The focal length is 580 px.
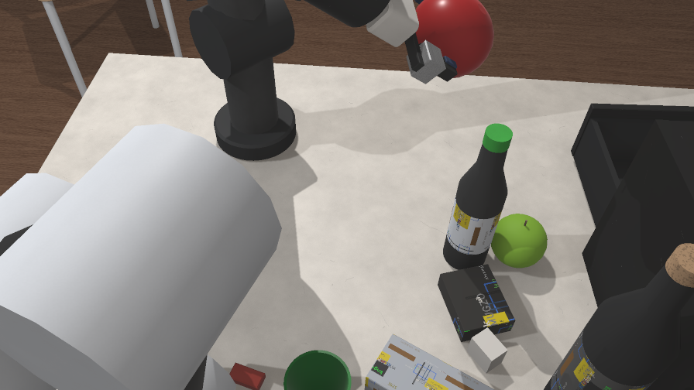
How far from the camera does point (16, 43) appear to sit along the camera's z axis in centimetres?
249.8

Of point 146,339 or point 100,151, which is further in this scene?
point 100,151

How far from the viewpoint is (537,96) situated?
3.441ft

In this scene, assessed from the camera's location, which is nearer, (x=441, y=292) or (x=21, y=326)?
(x=21, y=326)

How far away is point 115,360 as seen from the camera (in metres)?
0.220

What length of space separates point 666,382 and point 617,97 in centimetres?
60.8

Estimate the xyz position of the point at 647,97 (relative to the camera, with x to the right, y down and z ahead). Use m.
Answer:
(0.543, -0.177, 1.052)

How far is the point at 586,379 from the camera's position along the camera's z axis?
1.871ft

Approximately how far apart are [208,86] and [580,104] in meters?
0.666

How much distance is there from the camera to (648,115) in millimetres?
860

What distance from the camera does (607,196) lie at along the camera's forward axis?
799 mm

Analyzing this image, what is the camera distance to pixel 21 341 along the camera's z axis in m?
0.245

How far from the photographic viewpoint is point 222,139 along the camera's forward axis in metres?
0.918

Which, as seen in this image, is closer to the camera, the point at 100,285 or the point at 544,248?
the point at 100,285

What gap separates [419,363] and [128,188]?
0.450m

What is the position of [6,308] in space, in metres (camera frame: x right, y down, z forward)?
(-0.125, 0.042, 0.215)

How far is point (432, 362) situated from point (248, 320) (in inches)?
9.79
